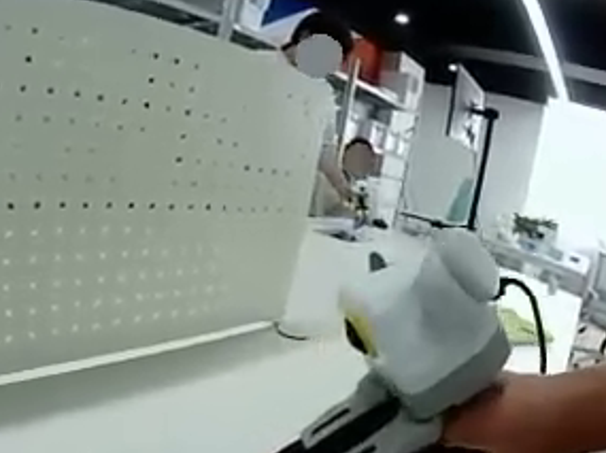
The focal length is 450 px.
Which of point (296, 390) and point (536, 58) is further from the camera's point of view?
point (536, 58)

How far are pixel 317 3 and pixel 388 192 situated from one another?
2.160 metres

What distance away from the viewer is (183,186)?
18.78 inches

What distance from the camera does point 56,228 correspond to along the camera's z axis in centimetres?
37.0

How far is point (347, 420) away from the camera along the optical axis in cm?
23.5

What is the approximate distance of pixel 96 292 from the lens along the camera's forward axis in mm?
421

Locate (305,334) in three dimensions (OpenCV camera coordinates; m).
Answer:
(0.005, 0.161, 0.660)

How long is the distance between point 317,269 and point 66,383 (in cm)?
75.8

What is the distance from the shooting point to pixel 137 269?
0.453 m

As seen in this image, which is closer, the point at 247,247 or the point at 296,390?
the point at 296,390

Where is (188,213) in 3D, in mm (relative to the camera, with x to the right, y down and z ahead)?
(-128, -16, 492)

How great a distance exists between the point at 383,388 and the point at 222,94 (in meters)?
0.367

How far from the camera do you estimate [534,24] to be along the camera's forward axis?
3128mm

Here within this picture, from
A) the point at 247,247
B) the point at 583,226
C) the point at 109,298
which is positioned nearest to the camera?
the point at 109,298

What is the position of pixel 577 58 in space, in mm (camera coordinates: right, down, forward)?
(3118, -1963, 4125)

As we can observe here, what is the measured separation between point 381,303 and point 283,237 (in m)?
0.443

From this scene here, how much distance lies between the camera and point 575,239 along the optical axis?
4.930 m

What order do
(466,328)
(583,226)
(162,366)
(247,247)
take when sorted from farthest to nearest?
(583,226), (247,247), (162,366), (466,328)

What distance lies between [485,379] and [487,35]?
542.6cm

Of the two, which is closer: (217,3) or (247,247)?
(247,247)

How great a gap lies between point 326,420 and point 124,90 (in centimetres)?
33.8

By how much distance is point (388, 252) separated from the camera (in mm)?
1534

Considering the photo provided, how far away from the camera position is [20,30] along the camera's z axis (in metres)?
0.296
